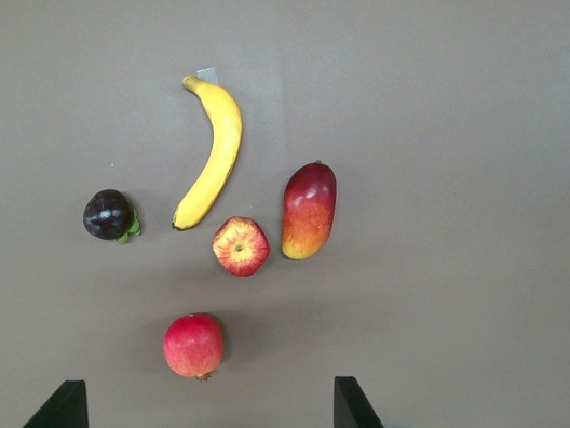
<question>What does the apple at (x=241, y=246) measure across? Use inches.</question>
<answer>About 2.5 inches</answer>
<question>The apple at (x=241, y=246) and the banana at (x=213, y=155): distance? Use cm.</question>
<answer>About 11.6 centimeters</answer>
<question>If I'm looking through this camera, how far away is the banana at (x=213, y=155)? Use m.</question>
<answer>About 0.508 meters</answer>
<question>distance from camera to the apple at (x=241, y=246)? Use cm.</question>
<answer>About 49.7 centimeters</answer>
